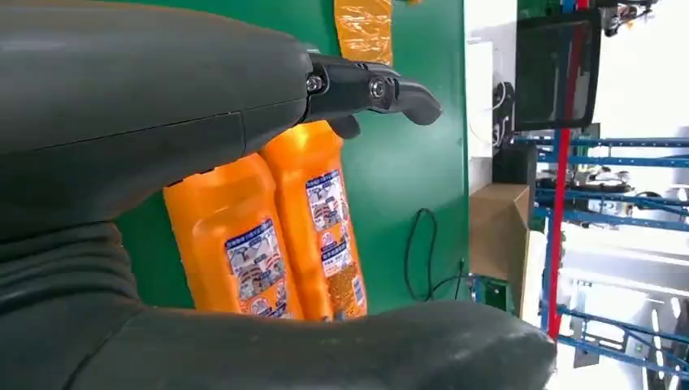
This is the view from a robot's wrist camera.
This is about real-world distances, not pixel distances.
Operator: From the spot at (179, 266), how far is the spot at (234, 302)? Tell me briefly.
Robot: roughly 0.064 m
Operator: Is the gap between the camera and the spot at (270, 159) smaller than 0.7 m? Write 1 for yes and 0 for no.
Robot: 1
Operator: What distance is the spot at (543, 312) from the camera at? Answer in a sentence.
Robot: That's 2.812 m.
